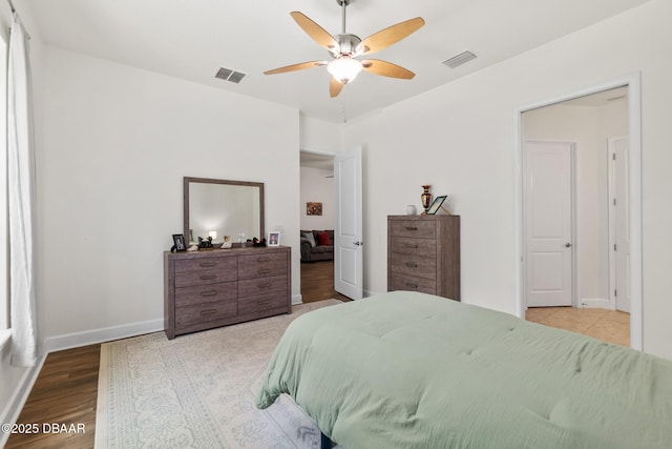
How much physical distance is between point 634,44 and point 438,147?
1759mm

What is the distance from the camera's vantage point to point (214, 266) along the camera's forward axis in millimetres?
3219

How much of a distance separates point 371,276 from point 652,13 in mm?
3817

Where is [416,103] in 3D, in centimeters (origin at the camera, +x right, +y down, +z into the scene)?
(105, -158, 384)

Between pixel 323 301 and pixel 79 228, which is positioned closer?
pixel 79 228

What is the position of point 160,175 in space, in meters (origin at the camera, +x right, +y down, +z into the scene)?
(-1.97, -0.55, 3.29)

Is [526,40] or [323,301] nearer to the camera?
[526,40]

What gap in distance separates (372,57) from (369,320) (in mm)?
2545

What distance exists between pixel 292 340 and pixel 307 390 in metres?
0.27

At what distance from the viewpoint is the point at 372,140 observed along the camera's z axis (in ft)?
14.8

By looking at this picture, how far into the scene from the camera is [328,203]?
9289 mm

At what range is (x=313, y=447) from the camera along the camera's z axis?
160cm

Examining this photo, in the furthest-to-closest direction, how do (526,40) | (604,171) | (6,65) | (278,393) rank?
1. (604,171)
2. (526,40)
3. (6,65)
4. (278,393)

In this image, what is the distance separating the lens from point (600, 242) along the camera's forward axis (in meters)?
4.04

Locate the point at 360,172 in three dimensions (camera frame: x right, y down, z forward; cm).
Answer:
(36, -76, 432)

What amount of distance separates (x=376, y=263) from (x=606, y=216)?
3171 millimetres

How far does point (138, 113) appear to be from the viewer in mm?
3168

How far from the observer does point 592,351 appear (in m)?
1.20

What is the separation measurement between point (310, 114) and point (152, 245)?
9.28ft

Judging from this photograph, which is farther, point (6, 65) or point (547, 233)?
point (547, 233)

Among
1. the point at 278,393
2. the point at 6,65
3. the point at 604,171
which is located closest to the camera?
the point at 278,393

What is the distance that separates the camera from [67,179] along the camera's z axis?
2836 mm

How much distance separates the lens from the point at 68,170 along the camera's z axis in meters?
2.84
